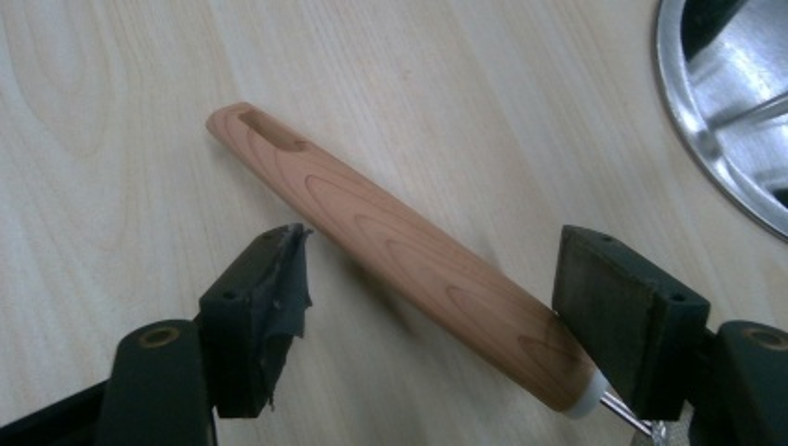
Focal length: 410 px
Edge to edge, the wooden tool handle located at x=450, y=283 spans 0.017 m.
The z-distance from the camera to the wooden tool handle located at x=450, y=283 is 0.093 m.
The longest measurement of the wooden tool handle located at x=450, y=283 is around 0.113 m.
